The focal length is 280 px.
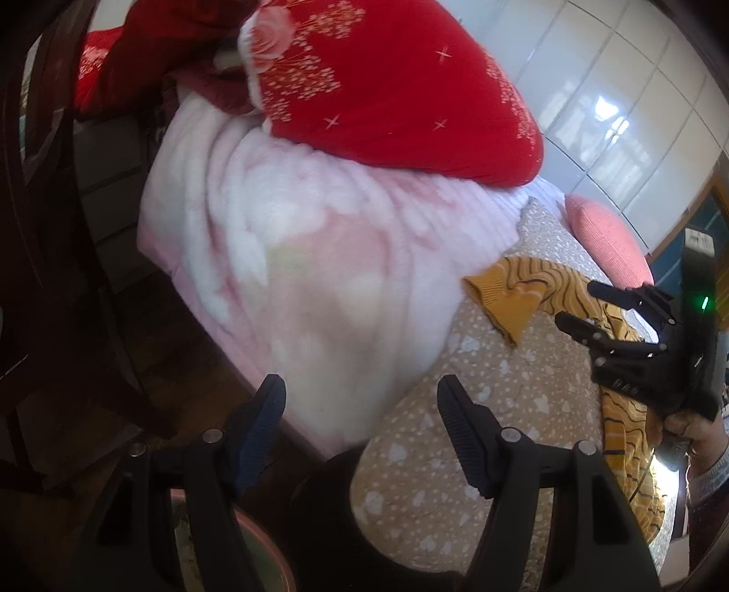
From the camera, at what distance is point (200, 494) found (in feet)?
0.159

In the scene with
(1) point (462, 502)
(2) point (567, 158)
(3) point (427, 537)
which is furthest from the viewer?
(2) point (567, 158)

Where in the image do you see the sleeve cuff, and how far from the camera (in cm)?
(501, 300), 22.1 cm

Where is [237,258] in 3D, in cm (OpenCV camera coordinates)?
(-12.0, -4.5, 25.0)

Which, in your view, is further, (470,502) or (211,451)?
(470,502)

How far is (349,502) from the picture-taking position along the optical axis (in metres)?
0.145

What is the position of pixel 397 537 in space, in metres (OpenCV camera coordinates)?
(0.024, 0.153, 0.136)

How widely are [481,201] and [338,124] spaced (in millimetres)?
261

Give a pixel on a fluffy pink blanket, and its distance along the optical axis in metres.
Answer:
[309, 255], 0.212 metres

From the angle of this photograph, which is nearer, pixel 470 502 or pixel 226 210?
pixel 470 502

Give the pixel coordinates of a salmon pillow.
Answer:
[605, 237]

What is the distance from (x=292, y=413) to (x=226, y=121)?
1.129ft

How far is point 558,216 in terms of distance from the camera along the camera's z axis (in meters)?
0.715

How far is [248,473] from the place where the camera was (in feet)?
0.218

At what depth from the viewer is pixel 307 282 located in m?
0.216

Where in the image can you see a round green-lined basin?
[254, 555]

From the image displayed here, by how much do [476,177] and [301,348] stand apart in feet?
1.263

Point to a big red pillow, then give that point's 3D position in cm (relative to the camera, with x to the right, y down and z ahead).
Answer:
(387, 100), at (2.7, -21.3, 23.5)

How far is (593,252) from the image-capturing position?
0.573 metres

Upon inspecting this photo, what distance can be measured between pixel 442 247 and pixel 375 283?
3.89 inches

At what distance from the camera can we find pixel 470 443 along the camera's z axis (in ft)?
0.251

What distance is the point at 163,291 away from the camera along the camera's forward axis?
24.87 inches
